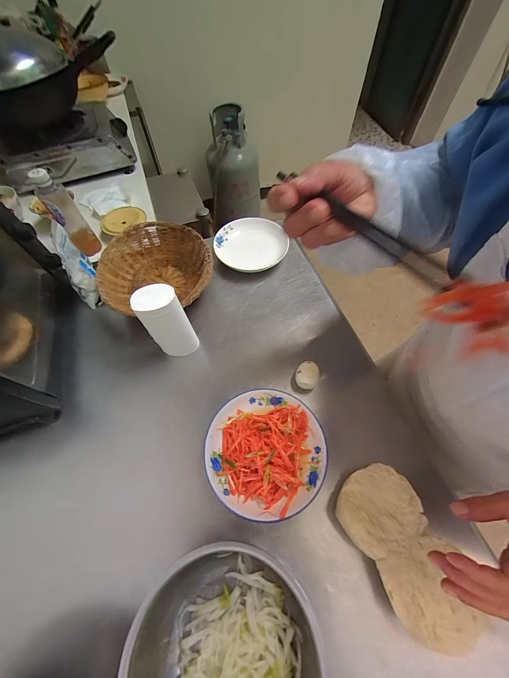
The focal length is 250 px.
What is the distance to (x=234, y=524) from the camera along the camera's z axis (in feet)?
1.257

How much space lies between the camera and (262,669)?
28.9cm

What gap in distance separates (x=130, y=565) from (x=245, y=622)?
0.569ft

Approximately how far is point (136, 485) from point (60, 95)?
37.00 inches

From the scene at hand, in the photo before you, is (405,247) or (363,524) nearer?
(405,247)

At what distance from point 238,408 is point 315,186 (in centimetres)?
34.5

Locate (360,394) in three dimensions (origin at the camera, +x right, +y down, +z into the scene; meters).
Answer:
(0.277, 0.144, 0.660)

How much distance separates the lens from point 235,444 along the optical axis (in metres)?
0.398

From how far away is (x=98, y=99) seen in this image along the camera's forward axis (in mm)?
859

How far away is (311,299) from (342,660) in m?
0.548

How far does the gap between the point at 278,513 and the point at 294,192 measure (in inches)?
15.44

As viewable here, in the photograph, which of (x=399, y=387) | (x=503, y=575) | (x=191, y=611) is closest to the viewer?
(x=503, y=575)

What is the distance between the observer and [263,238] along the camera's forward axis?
0.659 m

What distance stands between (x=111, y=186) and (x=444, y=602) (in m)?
1.108

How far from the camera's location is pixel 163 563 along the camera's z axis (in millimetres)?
358

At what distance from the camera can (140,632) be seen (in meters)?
0.275

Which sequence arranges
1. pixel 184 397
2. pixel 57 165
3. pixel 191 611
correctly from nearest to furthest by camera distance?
pixel 191 611
pixel 184 397
pixel 57 165

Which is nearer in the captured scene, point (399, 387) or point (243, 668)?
point (243, 668)

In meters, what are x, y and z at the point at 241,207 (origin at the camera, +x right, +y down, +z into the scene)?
(-0.090, -0.912, 1.747)

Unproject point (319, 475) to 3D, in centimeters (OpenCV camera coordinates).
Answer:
(9.6, 20.1, 37.3)

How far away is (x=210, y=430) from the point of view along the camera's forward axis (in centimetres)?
40.6

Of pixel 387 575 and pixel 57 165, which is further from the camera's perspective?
pixel 57 165

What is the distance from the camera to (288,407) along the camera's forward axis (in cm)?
43.5
